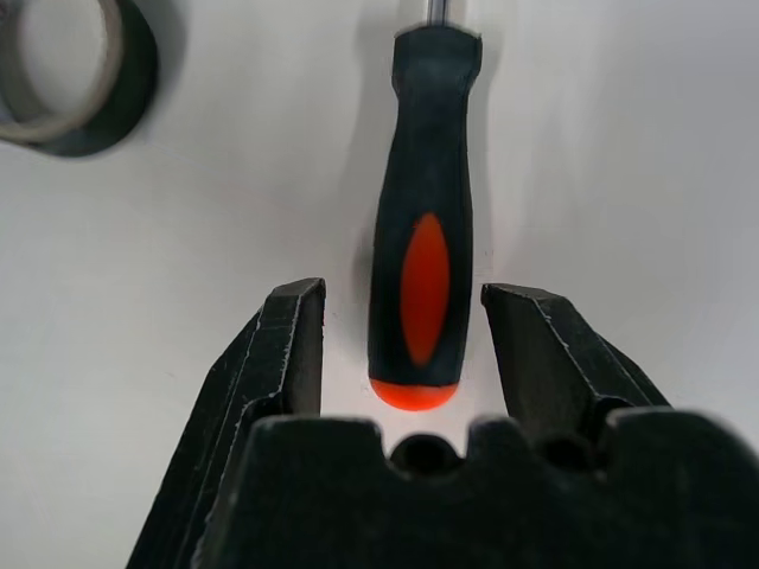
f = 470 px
Side to side, the width of the screwdriver handle located at column 416, row 279 is about 2 centimetres.
The real-world length of the screwdriver handle located at column 416, row 279 comes to approximately 9 centimetres.
